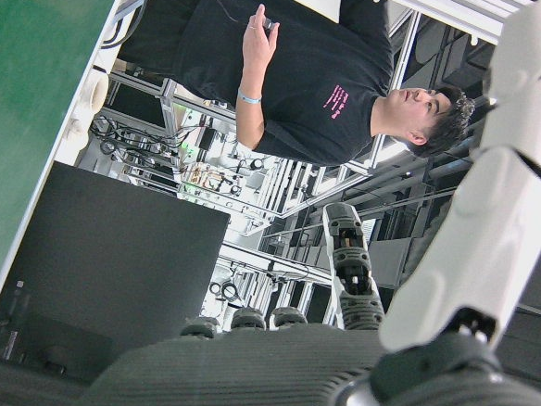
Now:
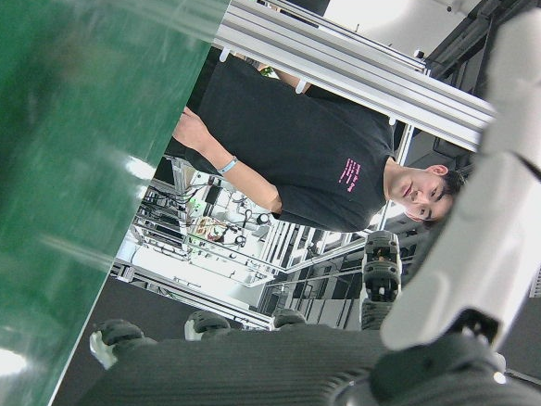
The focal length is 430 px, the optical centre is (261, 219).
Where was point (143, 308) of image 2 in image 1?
[128, 204]
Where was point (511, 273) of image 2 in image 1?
on the gripper
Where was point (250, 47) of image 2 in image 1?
out of view
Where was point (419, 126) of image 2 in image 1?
[402, 4]
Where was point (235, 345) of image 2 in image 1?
on the gripper
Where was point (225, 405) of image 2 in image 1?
on the gripper
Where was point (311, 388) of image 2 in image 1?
on the gripper
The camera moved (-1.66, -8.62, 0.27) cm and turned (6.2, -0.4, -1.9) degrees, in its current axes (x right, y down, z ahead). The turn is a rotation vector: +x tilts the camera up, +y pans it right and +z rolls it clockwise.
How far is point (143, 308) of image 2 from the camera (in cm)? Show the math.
In image 1: (128, 204)
Lens distortion: small
With the camera's turn undone = (128, 204) rotated by (-6.2, 0.4, 1.9) degrees = (131, 246)
Parallax in y = 246 - 308 = -62 px
Pixels from centre = 246 - 219 = 27 px
Depth = (focal length * move down - pixels from centre * move ahead) / parallax = (430 * (-8.62) - 27 * 0.27) / (-62) = (-3706.6 - 7.29) / (-62) = -3713.89 / (-62) = 59.9 cm
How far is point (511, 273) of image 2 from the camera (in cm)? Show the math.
In image 1: it moves with the camera, so can't triangulate
Depth: about 7.2 cm
